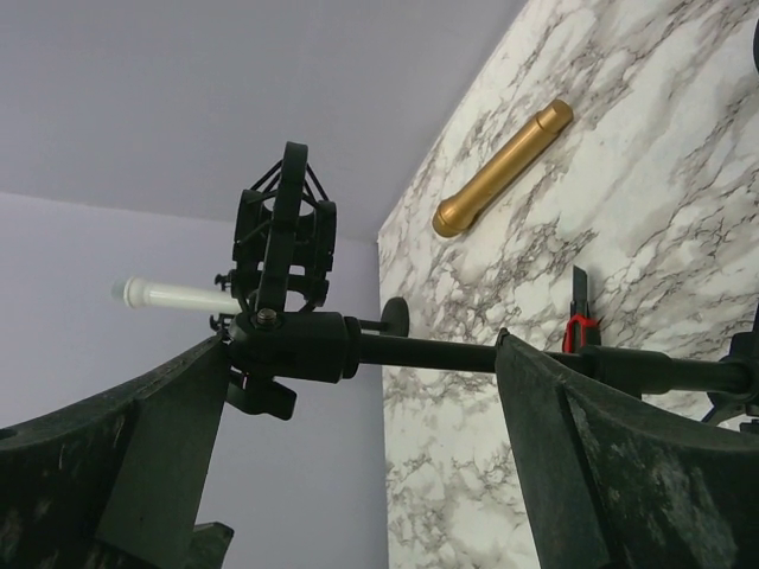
the red box cutter depth along approach from the jaw tips = 14 cm
lateral gap from the jaws to the red box cutter = right by 17 cm
